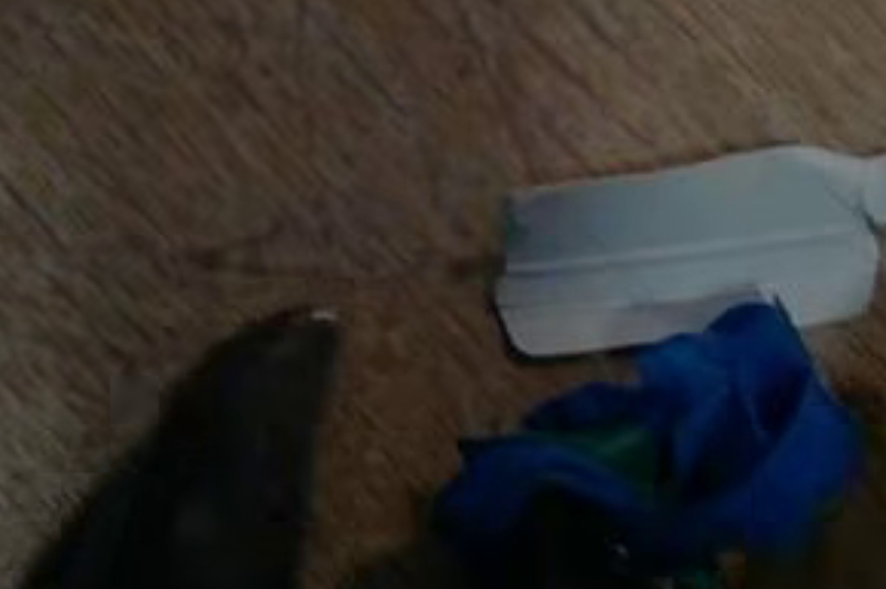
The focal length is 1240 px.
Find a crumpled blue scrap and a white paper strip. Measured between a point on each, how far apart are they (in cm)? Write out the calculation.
Crumpled blue scrap: pixel (679, 428), depth ≈ 10.4 cm
White paper strip: pixel (737, 236), depth ≈ 12.0 cm
Difference across the image ≈ 1.7 cm
Depth difference = 12.0 - 10.4 = 1.6 cm
Straight-line distance = √(difference across the image² + depth difference²) = √(1.7² + 1.6²) = 2.3 cm
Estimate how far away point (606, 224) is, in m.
0.120
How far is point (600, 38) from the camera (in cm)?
12.5
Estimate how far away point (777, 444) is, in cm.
10.1
